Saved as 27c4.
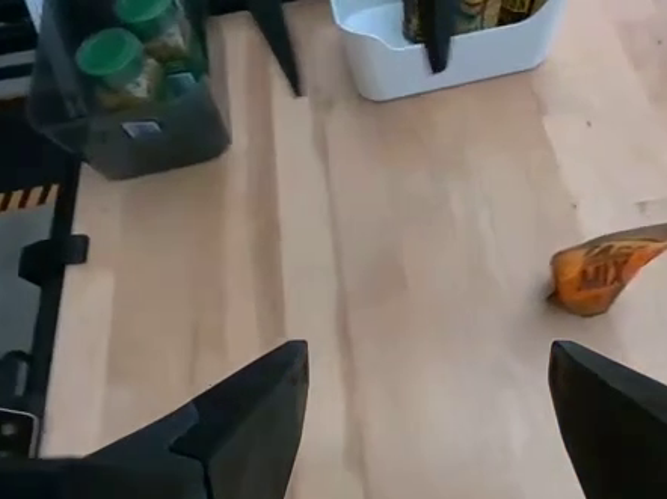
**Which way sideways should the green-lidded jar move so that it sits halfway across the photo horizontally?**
right

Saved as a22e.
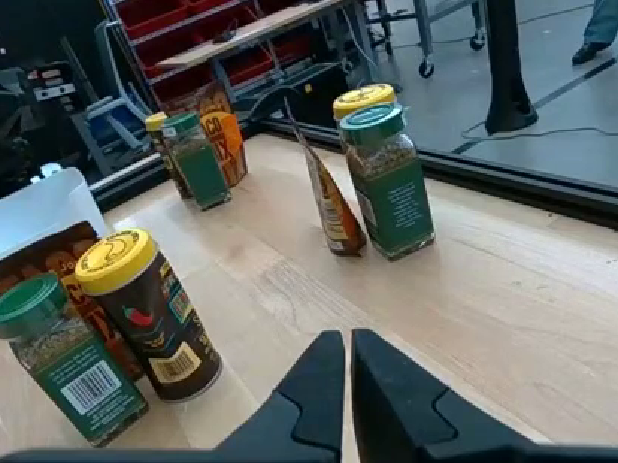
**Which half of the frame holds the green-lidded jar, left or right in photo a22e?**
left

